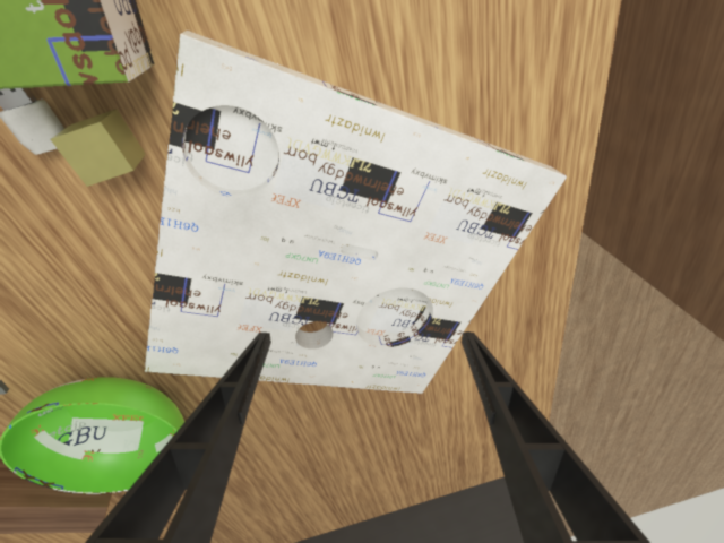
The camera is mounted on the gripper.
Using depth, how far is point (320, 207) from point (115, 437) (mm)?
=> approx. 243 millimetres
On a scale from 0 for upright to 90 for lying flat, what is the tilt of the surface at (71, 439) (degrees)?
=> approx. 47 degrees
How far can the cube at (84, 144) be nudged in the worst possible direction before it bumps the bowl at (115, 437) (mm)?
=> approx. 128 millimetres
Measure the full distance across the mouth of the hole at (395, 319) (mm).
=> approx. 54 millimetres
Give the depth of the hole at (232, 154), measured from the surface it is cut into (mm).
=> approx. 8 millimetres
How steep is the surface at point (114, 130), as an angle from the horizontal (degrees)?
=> approx. 89 degrees
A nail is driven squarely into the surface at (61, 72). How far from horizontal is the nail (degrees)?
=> approx. 90 degrees
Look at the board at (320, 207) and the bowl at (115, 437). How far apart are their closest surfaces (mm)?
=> approx. 11 millimetres
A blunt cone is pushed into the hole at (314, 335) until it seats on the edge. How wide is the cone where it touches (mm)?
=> approx. 25 millimetres
